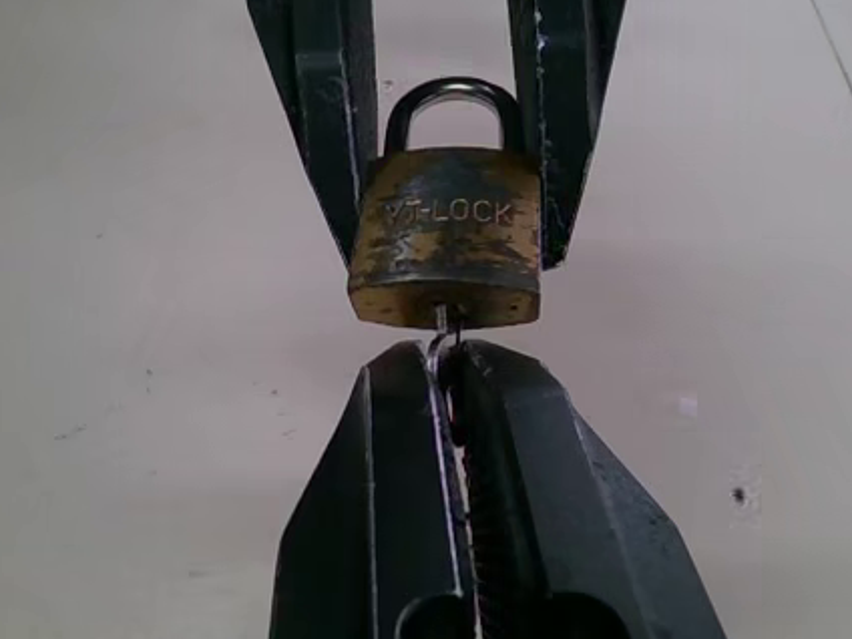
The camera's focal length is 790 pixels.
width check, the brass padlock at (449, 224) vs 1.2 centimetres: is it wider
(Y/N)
Y
